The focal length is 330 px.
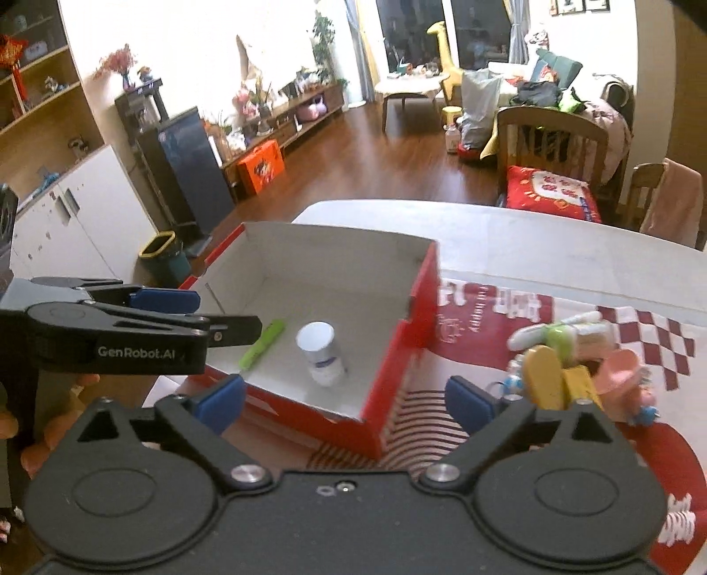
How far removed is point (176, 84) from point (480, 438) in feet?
9.406

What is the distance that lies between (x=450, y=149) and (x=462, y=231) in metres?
2.321

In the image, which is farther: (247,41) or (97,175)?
(247,41)

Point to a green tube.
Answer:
(262, 339)

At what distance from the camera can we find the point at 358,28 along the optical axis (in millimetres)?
3342

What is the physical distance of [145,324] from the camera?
0.432 ft

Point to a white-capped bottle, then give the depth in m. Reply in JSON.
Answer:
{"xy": [321, 350], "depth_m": 0.313}

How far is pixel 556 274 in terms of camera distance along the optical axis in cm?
40.3

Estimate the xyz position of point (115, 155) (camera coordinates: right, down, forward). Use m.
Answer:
(-1.332, -0.846, 1.409)

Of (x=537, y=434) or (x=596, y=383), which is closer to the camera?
(x=537, y=434)

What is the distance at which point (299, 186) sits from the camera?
96.93 inches

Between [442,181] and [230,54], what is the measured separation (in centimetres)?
229.4

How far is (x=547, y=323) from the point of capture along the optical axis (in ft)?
1.153

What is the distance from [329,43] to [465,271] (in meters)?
4.443

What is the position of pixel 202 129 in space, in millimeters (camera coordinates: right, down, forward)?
(-1036, -1237, 1966)

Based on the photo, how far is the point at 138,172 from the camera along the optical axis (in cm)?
182.4

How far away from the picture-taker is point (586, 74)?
1.316 metres

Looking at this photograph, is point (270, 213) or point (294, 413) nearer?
point (294, 413)

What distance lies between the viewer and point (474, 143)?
6.941ft
